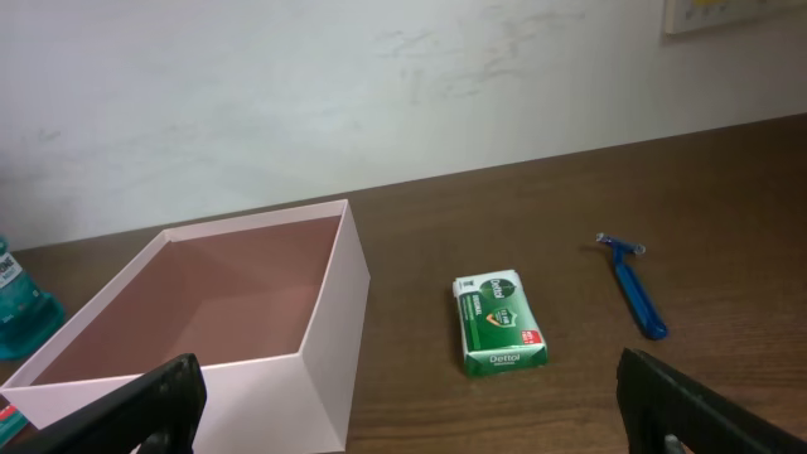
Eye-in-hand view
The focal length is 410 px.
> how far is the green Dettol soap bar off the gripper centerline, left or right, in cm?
7.1 to the right
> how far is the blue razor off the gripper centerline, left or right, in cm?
18.1 to the right
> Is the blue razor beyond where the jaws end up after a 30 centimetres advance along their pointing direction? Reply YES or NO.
NO
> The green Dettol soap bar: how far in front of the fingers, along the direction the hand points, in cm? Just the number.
15.7
